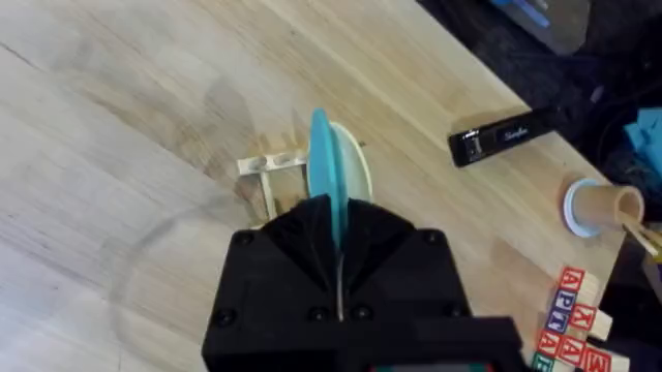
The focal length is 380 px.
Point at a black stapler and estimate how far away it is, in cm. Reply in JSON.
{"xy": [503, 133], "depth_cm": 42.7}
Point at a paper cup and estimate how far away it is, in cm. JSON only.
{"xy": [598, 204], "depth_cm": 49.1}
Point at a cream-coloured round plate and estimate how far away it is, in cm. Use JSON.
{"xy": [355, 172], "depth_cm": 29.5}
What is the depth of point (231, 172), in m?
0.377
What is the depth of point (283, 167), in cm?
38.3
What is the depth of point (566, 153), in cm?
54.6
